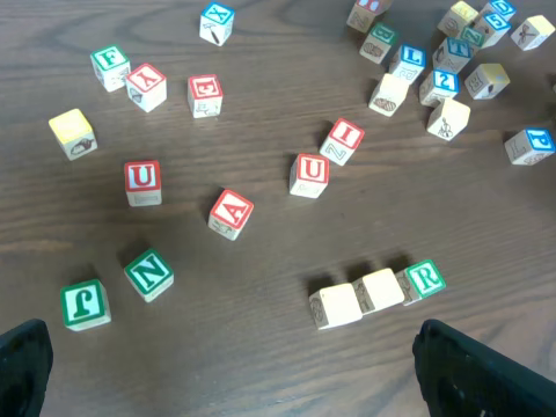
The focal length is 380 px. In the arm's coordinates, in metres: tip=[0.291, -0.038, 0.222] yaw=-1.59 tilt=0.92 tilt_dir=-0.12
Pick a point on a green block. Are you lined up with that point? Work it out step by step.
Green block: pixel (148, 271)
Going straight down, the gripper lands at: (189, 376)
Error right in the picture ≈ -0.037 m
Error up in the picture ≈ 0.074 m
Picture right, in the arm's axes = (cos(yaw), sin(yaw)) = (cos(-1.59), sin(-1.59)) = (-0.019, -1.000)
Picture up, in the arm's axes = (-sin(yaw), cos(yaw)) = (1.000, -0.019)
Move = error right × picture right + error up × picture up = -0.037 × (-0.019, -1.000) + 0.074 × (1.000, -0.019) = (0.075, 0.036) m
New position = tip + move = (0.291, -0.038) + (0.075, 0.036) = (0.366, -0.002) m
Length of the move = √(0.075² + 0.036²) = 0.083 m
Lined up (within 0.02 m)? 0.083 ≥ 0.02, so no
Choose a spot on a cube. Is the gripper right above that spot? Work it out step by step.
Cube: pixel (71, 126)
Going straight down, the gripper lands at: (189, 376)
Error right in the picture ≈ -0.120 m
Error up in the picture ≈ 0.205 m
Picture right, in the arm's axes = (cos(yaw), sin(yaw)) = (cos(-1.59), sin(-1.59)) = (-0.019, -1.000)
Picture up, in the arm's axes = (-sin(yaw), cos(yaw)) = (1.000, -0.019)
Move = error right × picture right + error up × picture up = -0.120 × (-0.019, -1.000) + 0.205 × (1.000, -0.019) = (0.207, 0.116) m
New position = tip + move = (0.291, -0.038) + (0.207, 0.116) = (0.498, 0.078) m
Length of the move = √(0.207² + 0.116²) = 0.237 m
Lined up (within 0.02 m)? 0.237 ≥ 0.02, so no
